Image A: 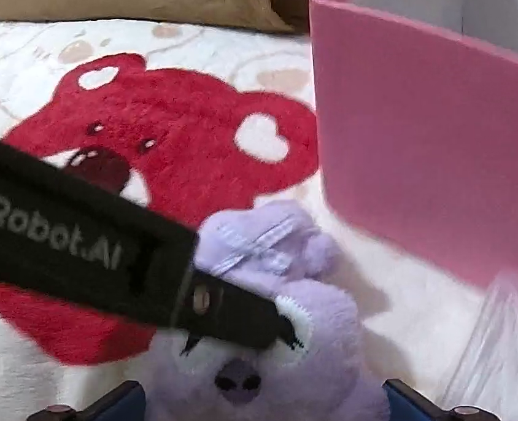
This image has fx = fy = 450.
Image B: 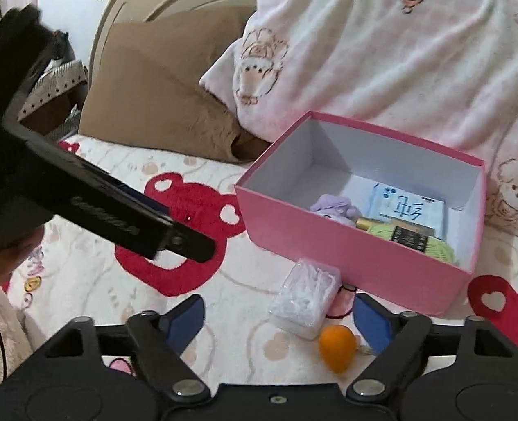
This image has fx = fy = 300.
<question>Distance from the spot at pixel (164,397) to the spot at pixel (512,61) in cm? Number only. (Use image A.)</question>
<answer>15</answer>
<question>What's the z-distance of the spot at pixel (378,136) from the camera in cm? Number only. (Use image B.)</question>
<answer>42</answer>
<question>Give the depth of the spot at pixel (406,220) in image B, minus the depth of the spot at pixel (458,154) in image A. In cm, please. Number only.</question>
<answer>26</answer>
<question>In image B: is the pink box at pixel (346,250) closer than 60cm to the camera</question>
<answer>yep</answer>
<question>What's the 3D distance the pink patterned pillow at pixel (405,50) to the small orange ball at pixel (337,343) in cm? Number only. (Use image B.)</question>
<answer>41</answer>
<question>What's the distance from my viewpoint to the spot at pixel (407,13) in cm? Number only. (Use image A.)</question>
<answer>22</answer>
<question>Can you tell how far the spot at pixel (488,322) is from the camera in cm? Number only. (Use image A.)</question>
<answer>15</answer>
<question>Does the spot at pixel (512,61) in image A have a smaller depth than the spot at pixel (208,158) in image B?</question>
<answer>yep</answer>
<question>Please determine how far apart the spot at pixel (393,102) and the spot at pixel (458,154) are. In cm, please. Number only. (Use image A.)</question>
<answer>3</answer>
